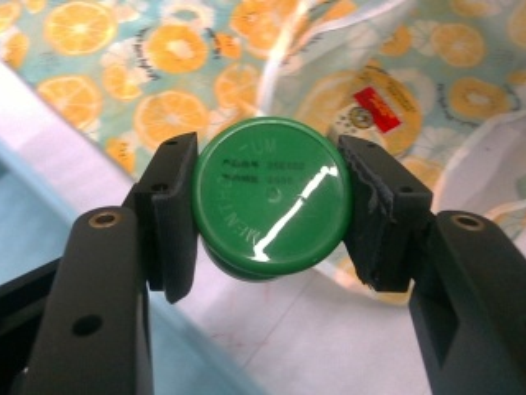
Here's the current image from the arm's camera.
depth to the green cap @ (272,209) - 3.1 inches.
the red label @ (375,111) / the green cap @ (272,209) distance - 8.0 inches.
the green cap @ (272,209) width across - 1.4 inches.
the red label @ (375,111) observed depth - 9.9 inches.
